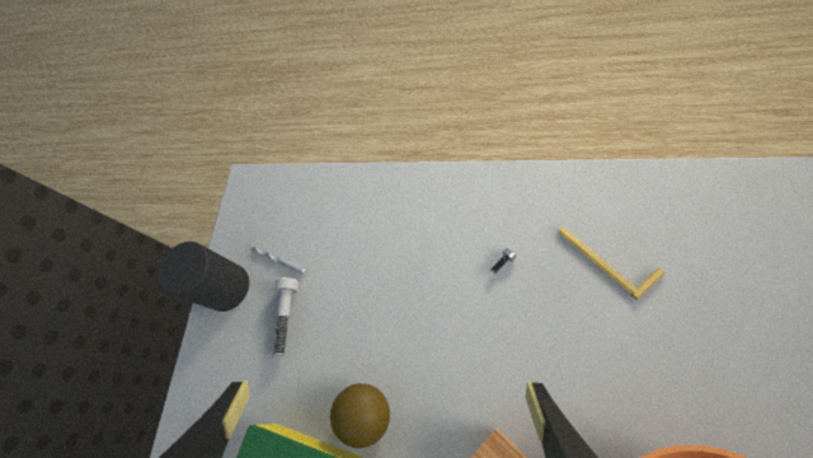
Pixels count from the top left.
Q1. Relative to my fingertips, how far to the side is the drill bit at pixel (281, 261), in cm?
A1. 10.7 centimeters left, more or less.

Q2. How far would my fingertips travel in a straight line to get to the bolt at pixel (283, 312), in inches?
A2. The fingertips are 9.2 inches from the bolt at pixel (283, 312).

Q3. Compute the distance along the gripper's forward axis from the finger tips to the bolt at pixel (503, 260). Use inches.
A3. Roughly 7.7 inches ahead of the tips.

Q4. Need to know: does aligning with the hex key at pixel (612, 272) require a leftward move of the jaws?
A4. No

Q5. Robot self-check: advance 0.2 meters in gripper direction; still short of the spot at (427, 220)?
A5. Yes

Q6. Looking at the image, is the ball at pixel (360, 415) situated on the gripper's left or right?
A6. Left, I think.

